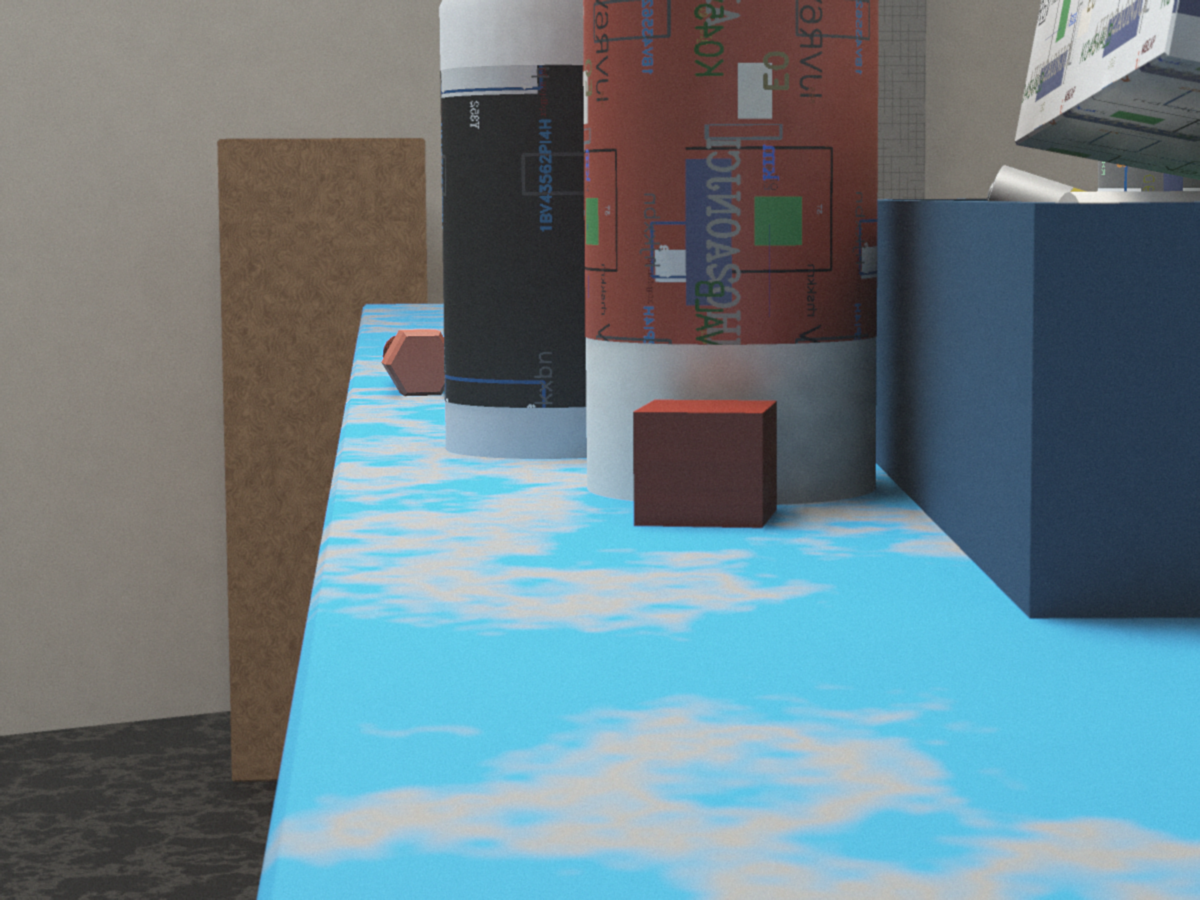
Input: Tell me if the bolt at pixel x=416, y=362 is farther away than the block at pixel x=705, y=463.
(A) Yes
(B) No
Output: A
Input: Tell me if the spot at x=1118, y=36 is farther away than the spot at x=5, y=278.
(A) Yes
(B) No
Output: B
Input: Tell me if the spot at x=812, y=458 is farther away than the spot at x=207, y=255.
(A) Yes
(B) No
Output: B
